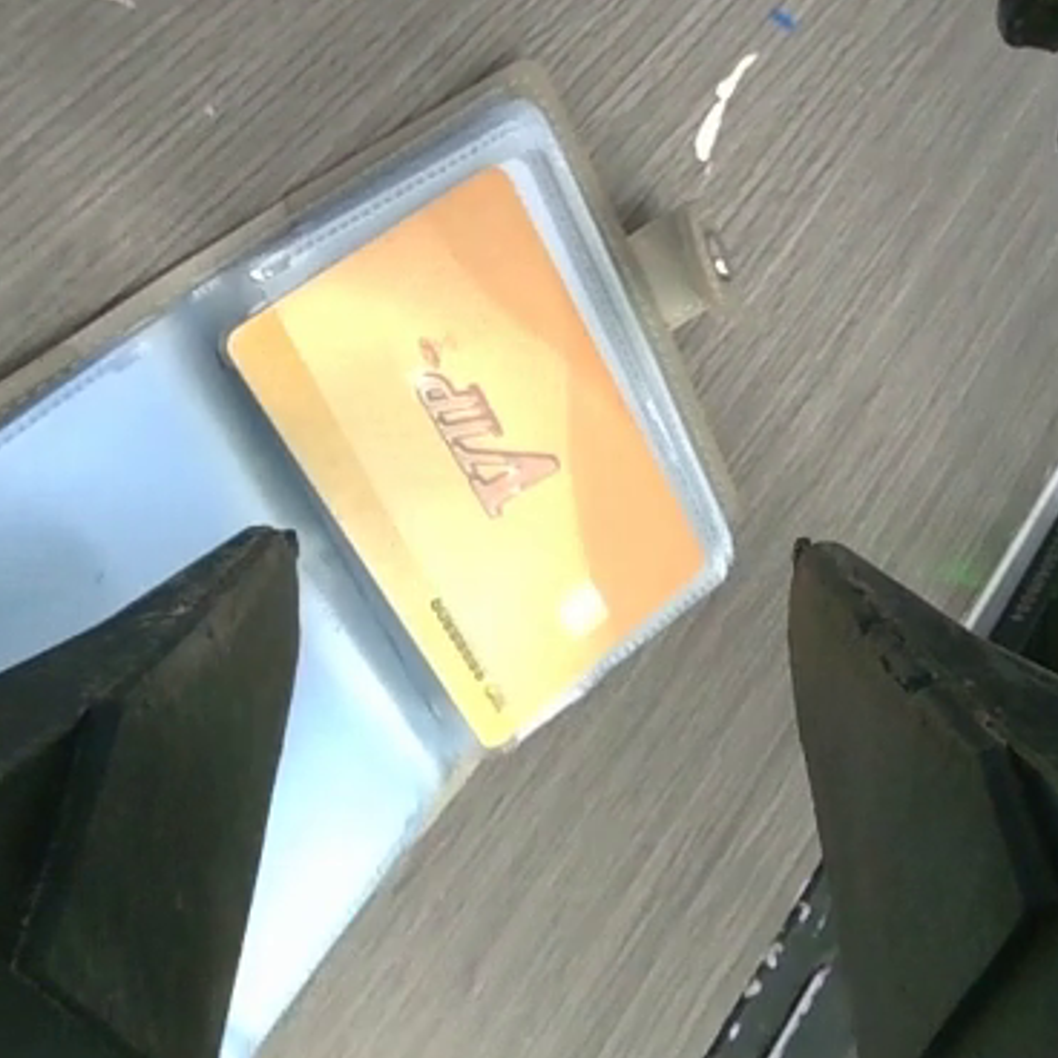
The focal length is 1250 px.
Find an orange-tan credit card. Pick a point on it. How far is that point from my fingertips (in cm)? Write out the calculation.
Where the fingertips would meet: pixel (539, 562), depth ~ 14.9 cm
Orange-tan credit card: pixel (421, 363), depth ~ 19.8 cm
Ahead = object depth - fingertip depth = 19.8 - 14.9 = 4.9 cm
Right of the fingertips ~ -2.0 cm
Down from the fingertips ~ -2.6 cm
Straight-line distance = sqrt(ahead**2 + right**2 + down**2) = sqrt(4.9**2 + (-2.0)**2 + (-2.6)**2) = 5.9 cm
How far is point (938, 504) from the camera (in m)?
0.316
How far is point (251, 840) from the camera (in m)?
0.126
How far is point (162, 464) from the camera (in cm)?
18.0
